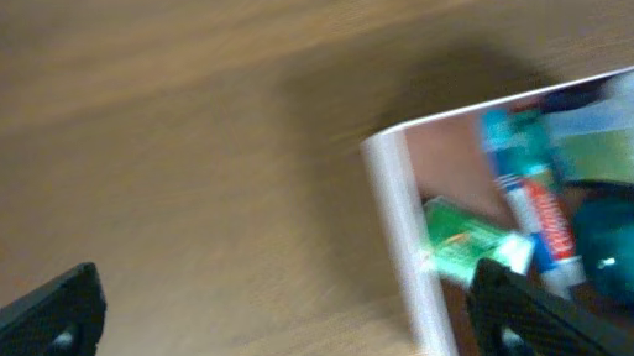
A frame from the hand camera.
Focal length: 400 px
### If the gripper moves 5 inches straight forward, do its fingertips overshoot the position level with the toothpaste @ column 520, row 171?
No

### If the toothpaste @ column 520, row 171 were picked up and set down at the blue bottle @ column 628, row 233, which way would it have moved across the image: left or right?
Right

